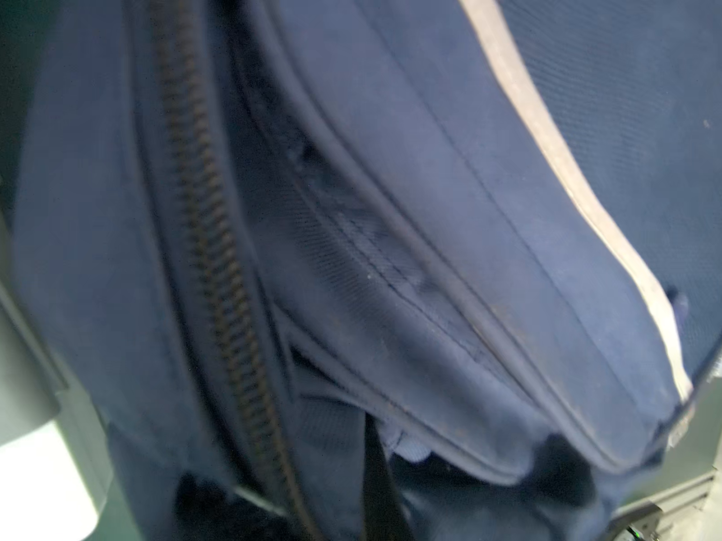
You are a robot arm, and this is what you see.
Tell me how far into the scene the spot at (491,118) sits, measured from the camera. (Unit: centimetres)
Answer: 6.4 cm
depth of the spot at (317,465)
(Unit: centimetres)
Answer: 7.2 cm
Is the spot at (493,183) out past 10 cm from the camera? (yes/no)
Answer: no
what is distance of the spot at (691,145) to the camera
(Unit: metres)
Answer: 0.098 m
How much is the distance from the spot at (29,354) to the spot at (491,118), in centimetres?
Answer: 12.9 cm
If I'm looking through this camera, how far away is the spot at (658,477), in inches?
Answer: 16.2 in
